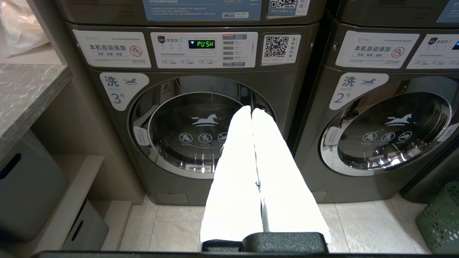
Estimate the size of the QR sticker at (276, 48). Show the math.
Real span ~ 10.0 cm
Edge pixels: (263, 48), (297, 48)
Span in the image = 297 - 263 = 34 px
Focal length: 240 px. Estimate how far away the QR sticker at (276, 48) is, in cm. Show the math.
Depth = focal length * real span / span in the image = 240 * 10.0 / 34 = 70.6 cm
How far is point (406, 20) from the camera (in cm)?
60.5
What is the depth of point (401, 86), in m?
0.760
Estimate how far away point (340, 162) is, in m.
1.041
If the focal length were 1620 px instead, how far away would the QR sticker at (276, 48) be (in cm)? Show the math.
Depth = focal length * real span / span in the image = 1620 * 10.0 / 34 = 476.5 cm
